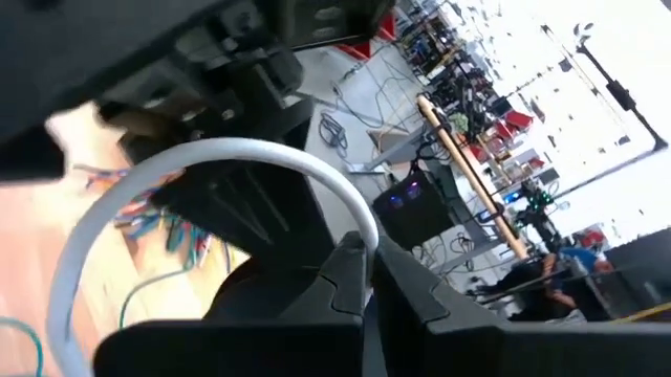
Give me the depth of the surface at (x=273, y=211). Answer: 0.4 feet
Give me the depth of the surface at (x=510, y=35). Answer: 11.5 feet
Give me the depth of the surface at (x=401, y=162). Answer: 10.9 feet
Give me the depth of the surface at (x=240, y=178). Answer: 0.4 feet
